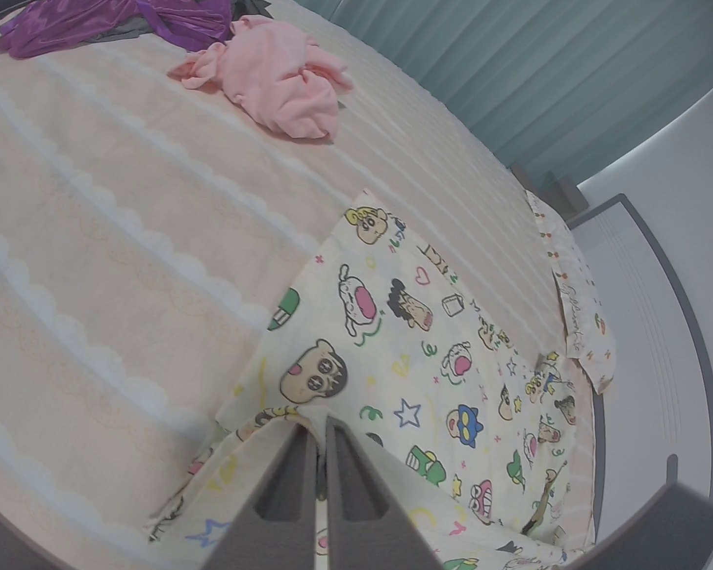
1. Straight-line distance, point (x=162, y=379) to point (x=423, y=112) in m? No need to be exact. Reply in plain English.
They're about 0.83 m apart.
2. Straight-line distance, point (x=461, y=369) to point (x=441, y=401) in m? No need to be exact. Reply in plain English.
They're about 0.05 m apart.
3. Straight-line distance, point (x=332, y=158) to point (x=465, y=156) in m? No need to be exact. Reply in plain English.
They're about 0.57 m apart.
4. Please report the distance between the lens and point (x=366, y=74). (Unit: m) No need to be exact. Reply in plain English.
The depth is 0.55 m.
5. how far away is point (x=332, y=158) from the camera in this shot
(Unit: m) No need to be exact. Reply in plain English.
I'd say 0.28 m.
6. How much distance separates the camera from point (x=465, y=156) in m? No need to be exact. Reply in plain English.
Depth: 0.67 m.
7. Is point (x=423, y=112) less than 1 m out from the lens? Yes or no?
yes
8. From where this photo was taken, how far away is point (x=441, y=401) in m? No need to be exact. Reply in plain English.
Roughly 0.22 m.
